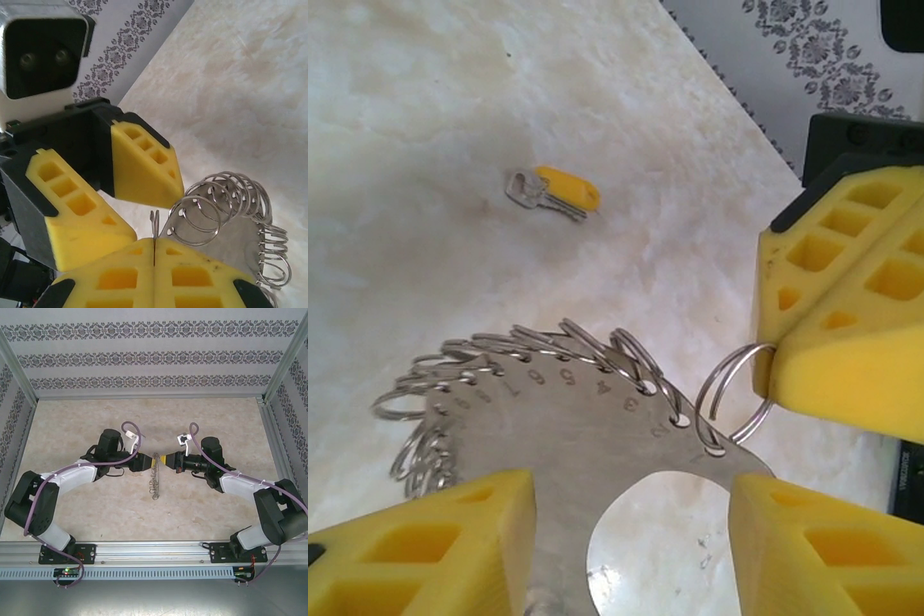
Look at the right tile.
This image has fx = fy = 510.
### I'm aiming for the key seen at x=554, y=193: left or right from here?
Left.

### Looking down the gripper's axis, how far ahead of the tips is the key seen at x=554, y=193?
9.5 in.

